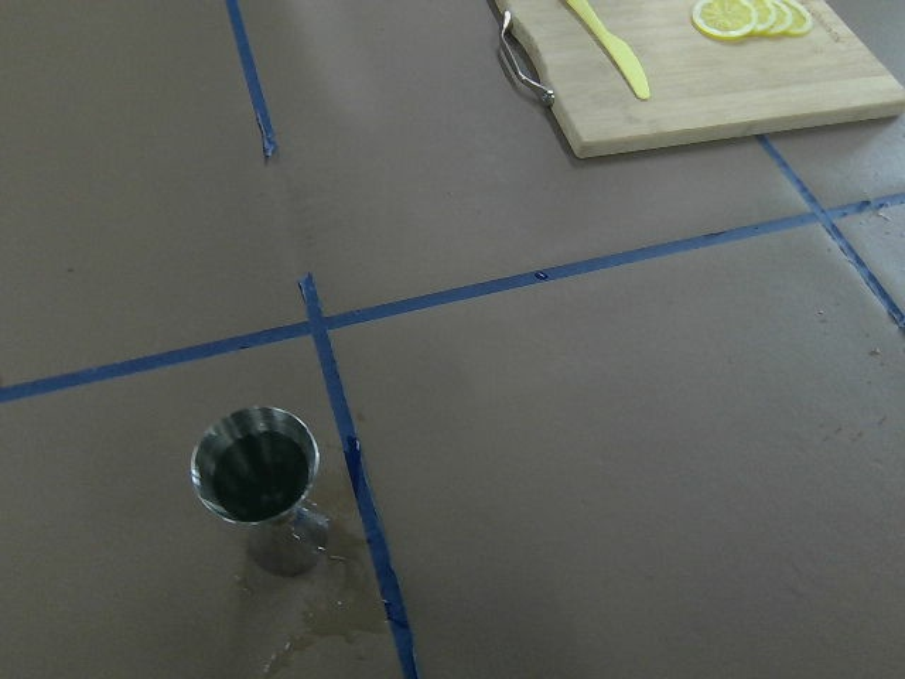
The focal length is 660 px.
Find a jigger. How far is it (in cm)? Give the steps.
Location: (256, 459)
Opposite edges: (232, 523), (316, 447)
Size in pixels = √((316 - 232)² + (523 - 447)²) = 113 px
Physical size ≈ 4.3 cm
Distance from the camera = focal length × physical size / size in pixels = 660 × 4.3 / 113 = 25.1 cm
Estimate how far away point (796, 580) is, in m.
0.370
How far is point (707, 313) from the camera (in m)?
0.459
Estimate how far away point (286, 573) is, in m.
0.344
